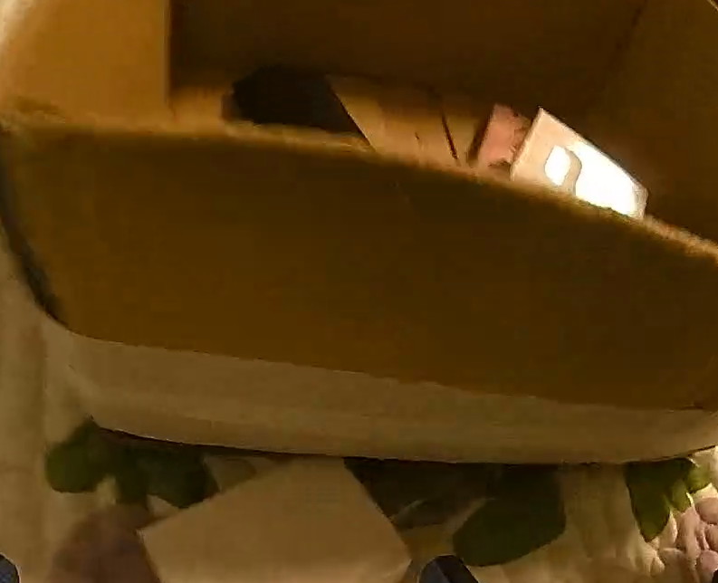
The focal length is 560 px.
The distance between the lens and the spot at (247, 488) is 121 millimeters.
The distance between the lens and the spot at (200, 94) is 218 millimeters.
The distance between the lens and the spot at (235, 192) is 58 millimeters.
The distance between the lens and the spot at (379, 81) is 251 millimeters.
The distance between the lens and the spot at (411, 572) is 125 millimeters.
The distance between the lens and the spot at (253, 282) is 70 millimeters.
